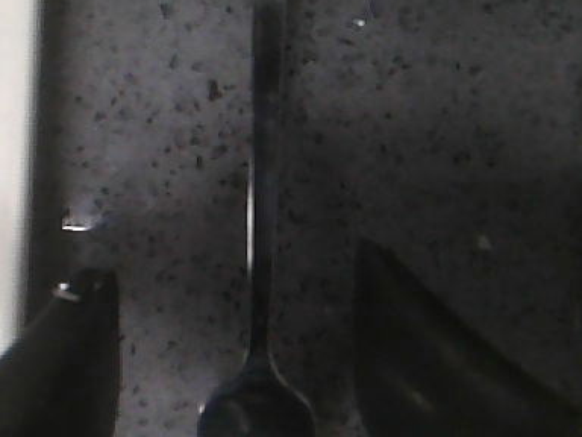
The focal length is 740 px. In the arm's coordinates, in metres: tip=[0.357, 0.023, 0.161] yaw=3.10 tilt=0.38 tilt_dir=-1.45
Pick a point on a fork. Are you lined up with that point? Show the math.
Fork: pixel (255, 428)
Spot straight below the gripper: (256, 266)
Offset right in the image ≈ -0.001 m
Offset up in the image ≈ -0.032 m
Image right, in the arm's axes = (cos(yaw), sin(yaw)) = (cos(3.10), sin(3.10)) = (-0.999, 0.042)
Image up, in the arm's axes = (-sin(yaw), cos(yaw)) = (-0.042, -0.999)
Move = offset right × image right + offset up × image up = -0.001 × (-0.999, 0.042) + (-0.032) × (-0.042, -0.999) = (0.002, 0.032) m
Goal = tip + move = (0.357, 0.023) + (0.002, 0.032) = (0.359, 0.055) m
Distance to move = √(0.002² + 0.032²) = 0.032 m
Lined up (within 0.02 m)? 0.032 ≥ 0.02, so no
